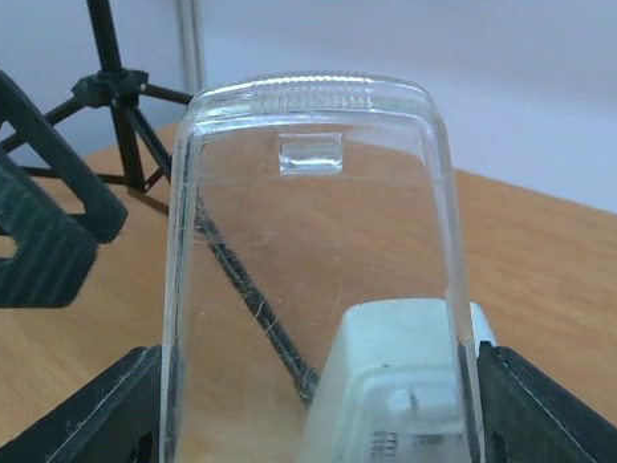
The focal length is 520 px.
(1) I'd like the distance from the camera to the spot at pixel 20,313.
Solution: ~42.8cm
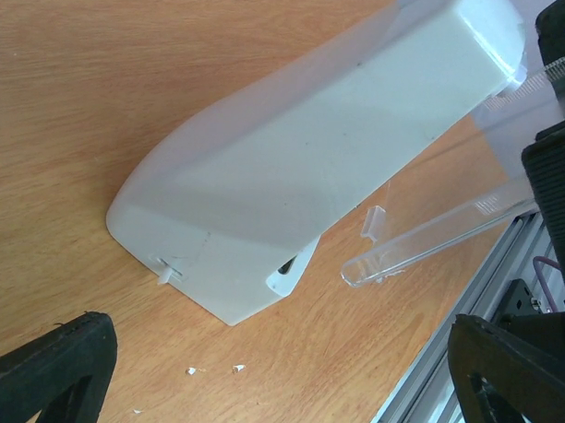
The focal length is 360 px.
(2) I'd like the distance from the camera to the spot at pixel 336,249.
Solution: ~30.8cm
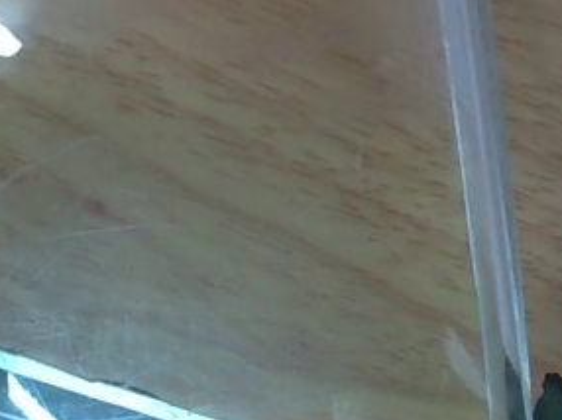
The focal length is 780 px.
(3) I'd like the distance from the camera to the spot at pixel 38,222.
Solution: ~8.8cm
